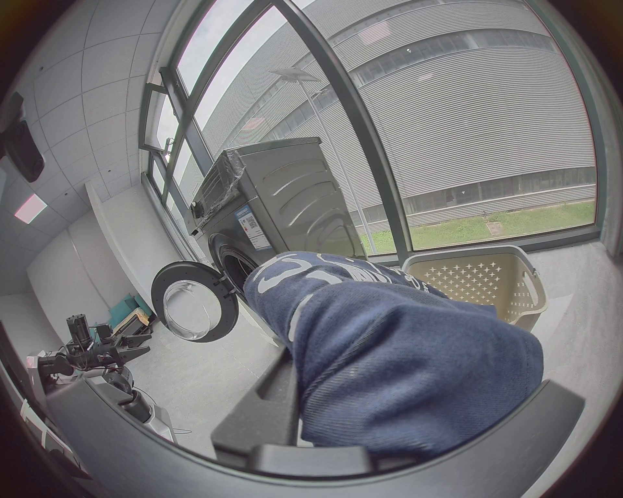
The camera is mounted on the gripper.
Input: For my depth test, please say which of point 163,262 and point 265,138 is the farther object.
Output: Point 163,262
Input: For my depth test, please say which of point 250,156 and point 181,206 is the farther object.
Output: Point 181,206
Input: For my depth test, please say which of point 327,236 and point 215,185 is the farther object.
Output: Point 327,236
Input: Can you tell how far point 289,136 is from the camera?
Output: 37 inches
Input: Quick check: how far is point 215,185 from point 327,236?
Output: 13 inches
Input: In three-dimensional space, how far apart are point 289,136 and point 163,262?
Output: 155 inches
